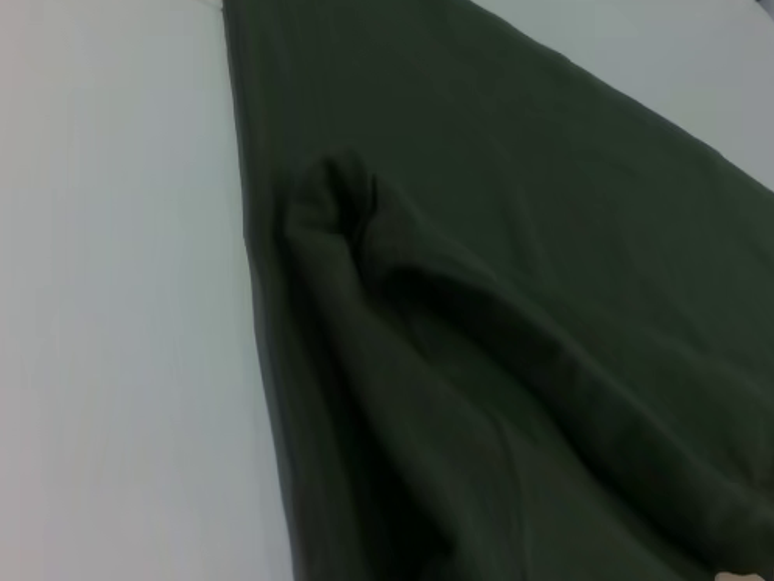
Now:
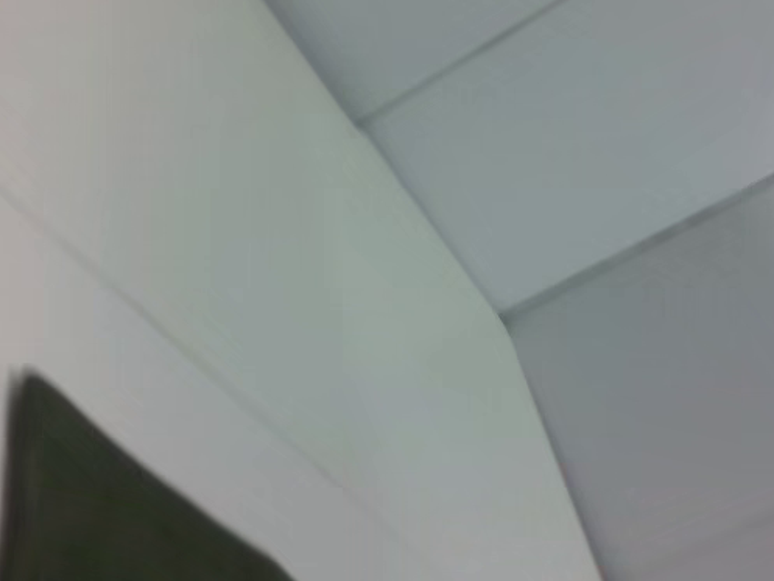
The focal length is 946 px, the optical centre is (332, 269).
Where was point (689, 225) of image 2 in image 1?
out of view
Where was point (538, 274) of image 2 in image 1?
out of view
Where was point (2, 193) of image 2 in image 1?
out of view
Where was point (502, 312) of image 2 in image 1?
out of view
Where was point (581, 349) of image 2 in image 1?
out of view
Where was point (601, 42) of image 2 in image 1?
out of view
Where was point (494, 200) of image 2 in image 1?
out of view
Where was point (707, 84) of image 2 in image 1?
out of view
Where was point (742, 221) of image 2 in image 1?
out of view
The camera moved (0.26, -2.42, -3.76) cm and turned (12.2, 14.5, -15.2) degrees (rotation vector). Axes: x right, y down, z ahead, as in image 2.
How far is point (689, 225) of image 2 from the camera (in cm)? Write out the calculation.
Same point in image 1: out of view, so can't triangulate
Depth ≈ 121.4 cm
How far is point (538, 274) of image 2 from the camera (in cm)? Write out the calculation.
Same point in image 1: out of view, so can't triangulate
Depth ≈ 125.3 cm
